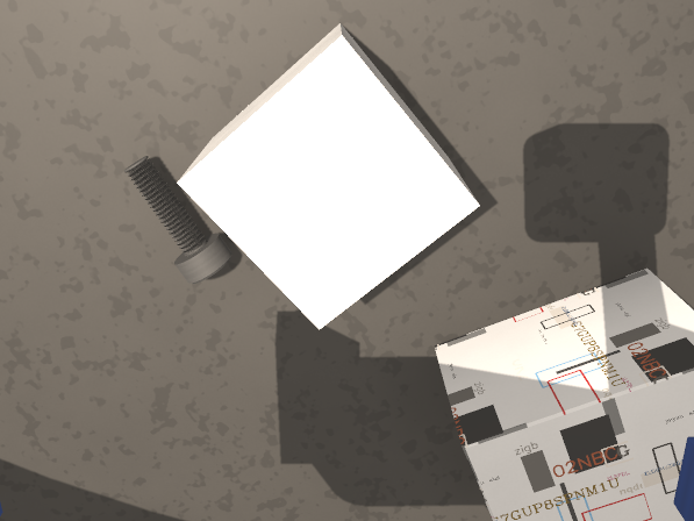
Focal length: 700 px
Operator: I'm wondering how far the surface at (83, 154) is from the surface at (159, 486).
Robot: ~146 mm
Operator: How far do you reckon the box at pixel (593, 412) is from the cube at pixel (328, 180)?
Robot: The distance is about 106 mm.
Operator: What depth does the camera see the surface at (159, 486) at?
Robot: It's 300 mm away.
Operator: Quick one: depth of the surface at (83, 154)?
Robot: The surface at (83, 154) sits about 247 mm away.
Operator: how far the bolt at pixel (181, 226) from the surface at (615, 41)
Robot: ~160 mm
